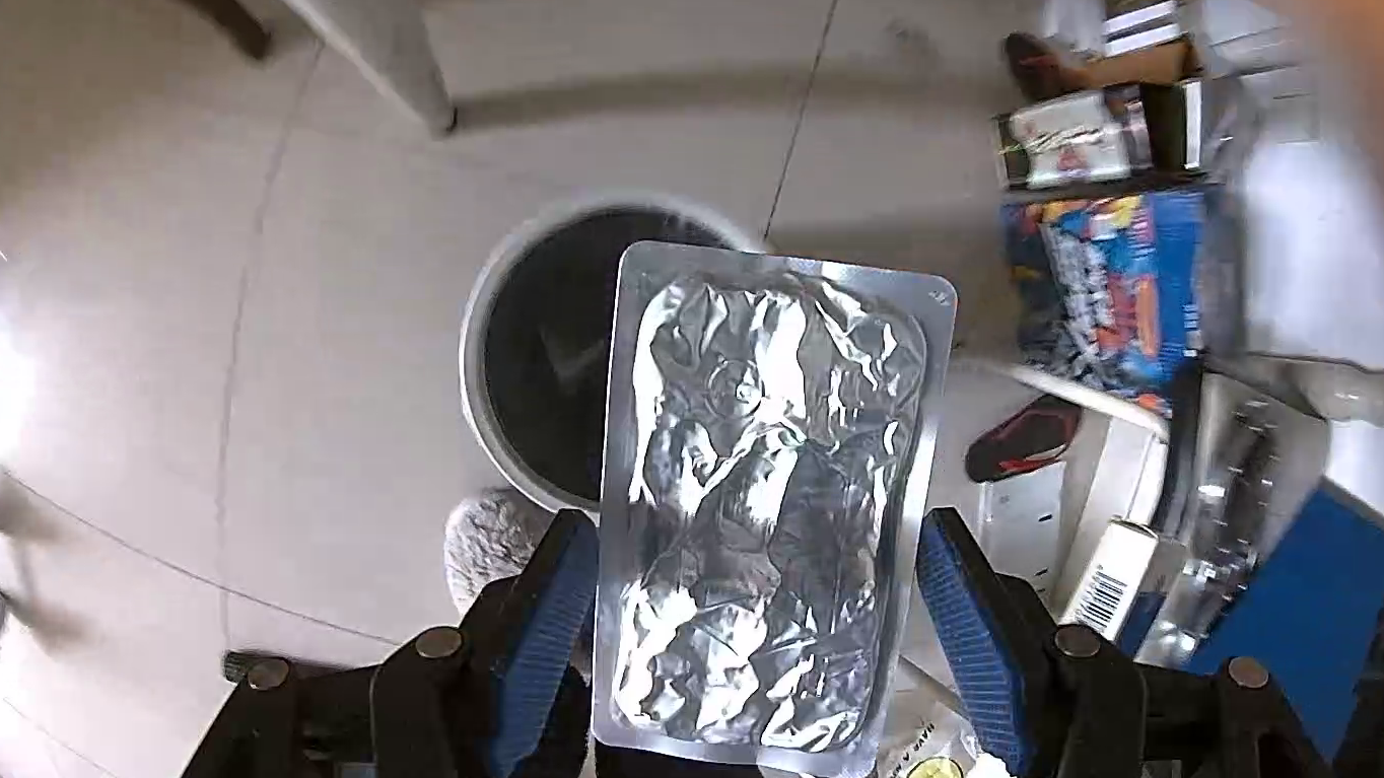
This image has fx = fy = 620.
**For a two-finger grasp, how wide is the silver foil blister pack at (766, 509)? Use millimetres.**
60 mm

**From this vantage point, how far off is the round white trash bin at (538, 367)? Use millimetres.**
588 mm

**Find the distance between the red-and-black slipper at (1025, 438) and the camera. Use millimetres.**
886 mm

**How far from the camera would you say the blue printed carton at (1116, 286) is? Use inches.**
26.4 in

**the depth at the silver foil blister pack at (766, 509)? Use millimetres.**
108 mm

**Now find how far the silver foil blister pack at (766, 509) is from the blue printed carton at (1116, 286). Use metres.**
0.727 m

